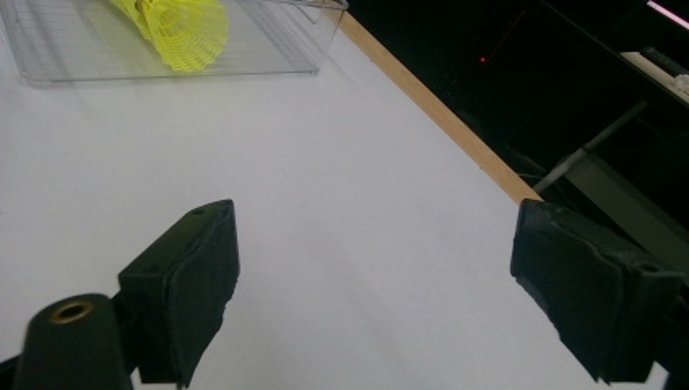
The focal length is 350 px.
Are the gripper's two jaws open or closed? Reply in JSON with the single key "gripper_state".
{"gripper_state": "open"}
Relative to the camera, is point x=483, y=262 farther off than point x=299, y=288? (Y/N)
Y
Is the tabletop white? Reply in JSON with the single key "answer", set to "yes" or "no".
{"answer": "yes"}
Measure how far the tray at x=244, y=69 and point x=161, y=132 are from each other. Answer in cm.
11.1 cm
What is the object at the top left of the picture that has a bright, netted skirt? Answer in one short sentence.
It is a yellow shuttlecock.
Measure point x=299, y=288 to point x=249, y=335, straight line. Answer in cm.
4.2 cm
